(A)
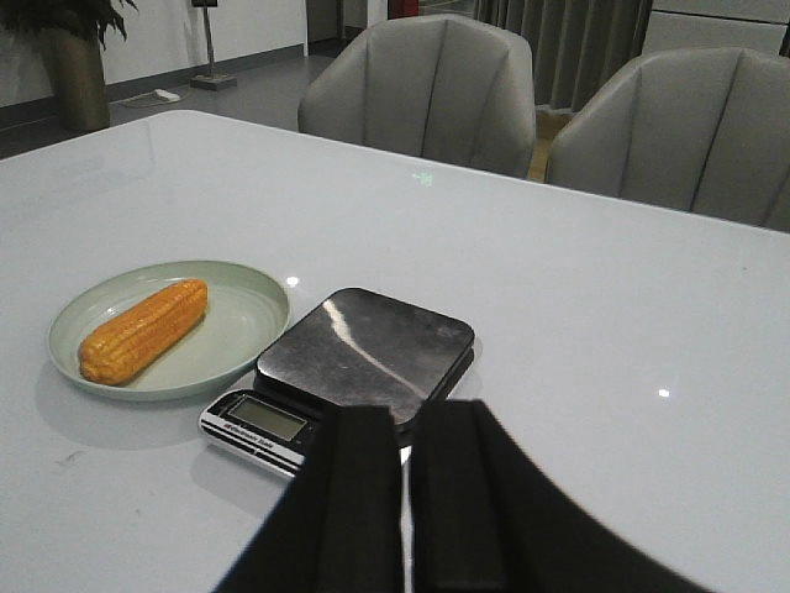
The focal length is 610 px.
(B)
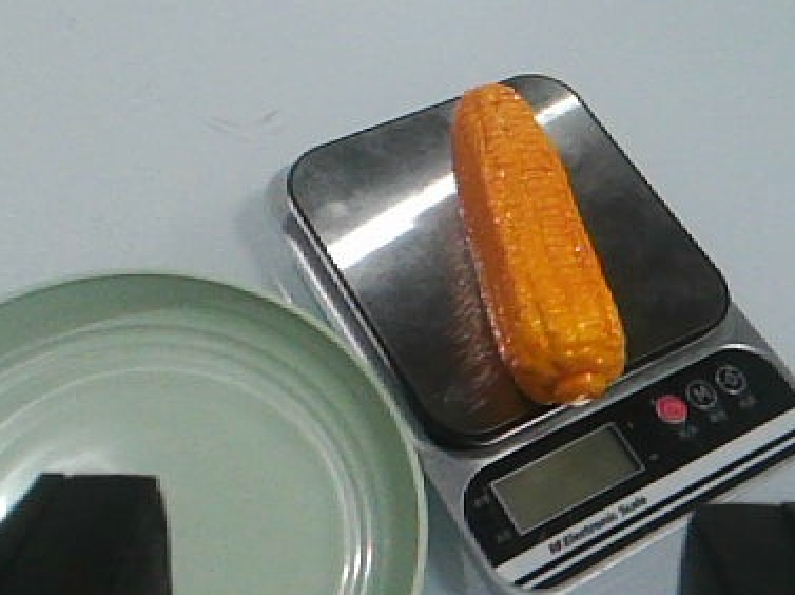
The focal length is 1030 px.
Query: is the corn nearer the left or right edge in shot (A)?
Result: left
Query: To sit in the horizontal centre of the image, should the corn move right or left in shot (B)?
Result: left
